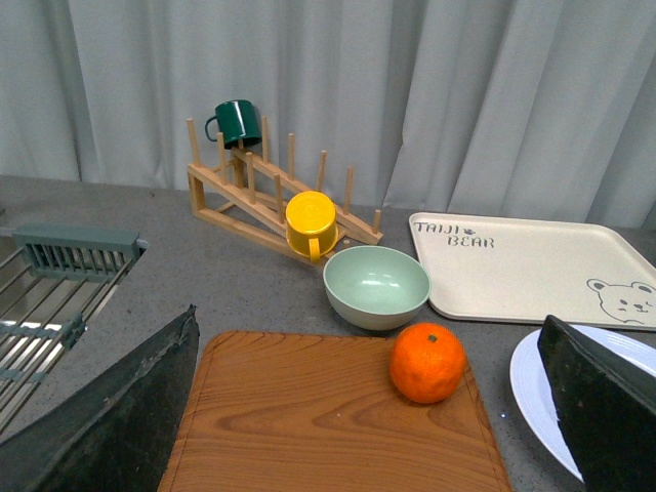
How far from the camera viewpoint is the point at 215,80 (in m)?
0.701

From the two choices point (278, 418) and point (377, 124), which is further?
point (377, 124)

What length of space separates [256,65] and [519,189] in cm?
52.3

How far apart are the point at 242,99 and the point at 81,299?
423mm

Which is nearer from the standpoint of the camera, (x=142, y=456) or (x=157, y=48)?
(x=142, y=456)

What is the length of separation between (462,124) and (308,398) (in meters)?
0.540

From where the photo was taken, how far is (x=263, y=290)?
22.46 inches

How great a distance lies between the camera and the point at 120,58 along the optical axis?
2.247 feet

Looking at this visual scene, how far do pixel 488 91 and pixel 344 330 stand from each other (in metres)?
0.448

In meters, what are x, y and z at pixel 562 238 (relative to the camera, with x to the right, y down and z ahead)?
(0.431, -0.026, 0.745)

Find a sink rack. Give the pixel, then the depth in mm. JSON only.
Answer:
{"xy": [51, 297], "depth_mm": 641}

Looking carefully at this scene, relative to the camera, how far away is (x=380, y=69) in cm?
65.0

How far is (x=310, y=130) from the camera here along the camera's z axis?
28.71 inches

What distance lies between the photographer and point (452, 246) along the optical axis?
0.697 m

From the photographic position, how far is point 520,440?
0.398 meters

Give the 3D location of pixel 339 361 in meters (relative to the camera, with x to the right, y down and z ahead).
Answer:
(0.014, 0.122, 0.458)

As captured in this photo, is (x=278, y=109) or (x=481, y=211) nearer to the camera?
(x=278, y=109)

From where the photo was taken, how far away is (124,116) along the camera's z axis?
2.425 feet
